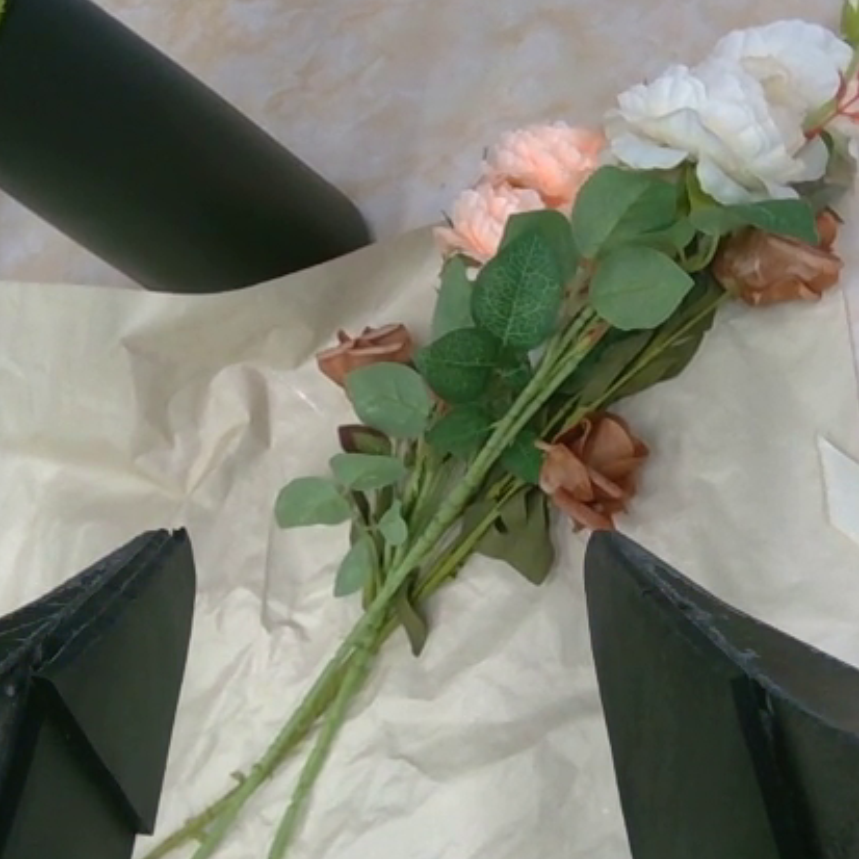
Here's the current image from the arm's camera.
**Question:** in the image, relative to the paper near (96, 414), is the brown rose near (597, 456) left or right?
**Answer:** Right

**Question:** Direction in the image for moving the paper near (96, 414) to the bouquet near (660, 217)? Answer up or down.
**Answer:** Up

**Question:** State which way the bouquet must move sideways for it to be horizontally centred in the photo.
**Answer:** Left

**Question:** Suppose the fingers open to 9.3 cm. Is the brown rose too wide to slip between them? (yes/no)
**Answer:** No

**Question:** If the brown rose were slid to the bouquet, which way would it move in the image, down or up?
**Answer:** Up

